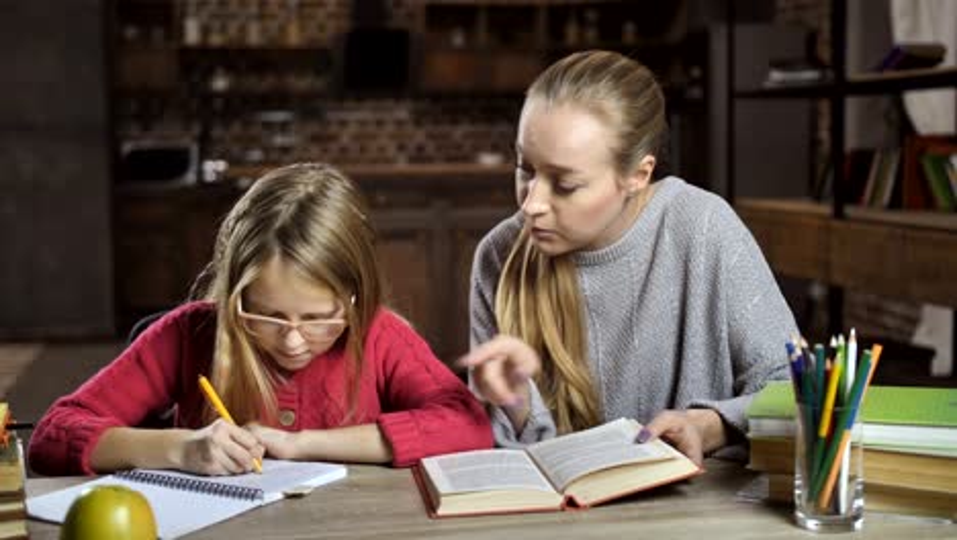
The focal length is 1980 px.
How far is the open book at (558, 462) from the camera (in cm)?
206.3
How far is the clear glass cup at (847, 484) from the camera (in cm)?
193.2
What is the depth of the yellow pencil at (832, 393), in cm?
191.3
